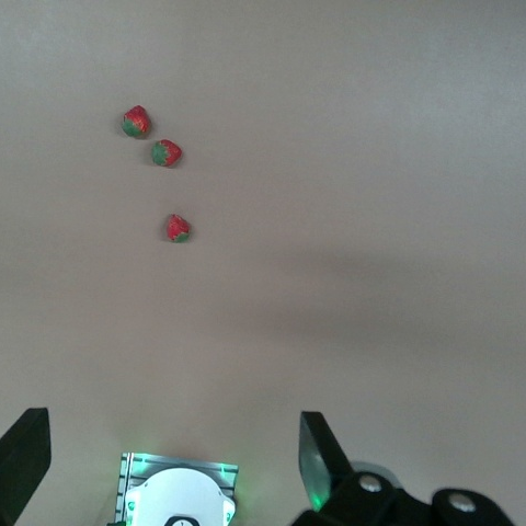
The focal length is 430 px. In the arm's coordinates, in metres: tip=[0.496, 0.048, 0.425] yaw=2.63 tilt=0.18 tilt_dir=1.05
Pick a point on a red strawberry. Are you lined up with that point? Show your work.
Red strawberry: at (178, 227)
Spot straight below the gripper: (195, 216)
Error right in the picture ~ -0.022 m
Error up in the picture ~ -0.010 m
Picture right, in the arm's axes = (cos(yaw), sin(yaw)) = (cos(2.63), sin(2.63)) = (-0.872, 0.490)
Picture up, in the arm's axes = (-sin(yaw), cos(yaw)) = (-0.490, -0.872)
Move = error right * picture right + error up * picture up = -0.022 * (-0.872, 0.490) + (-0.010) * (-0.490, -0.872) = (0.024, -0.002) m
Target = tip + move = (0.496, 0.048) + (0.024, -0.002) = (0.520, 0.046) m
Distance to move = sqrt(0.024**2 + (-0.002)**2) = 0.024 m
Lined up (within 0.02 m)? 0.024 >= 0.02, so no
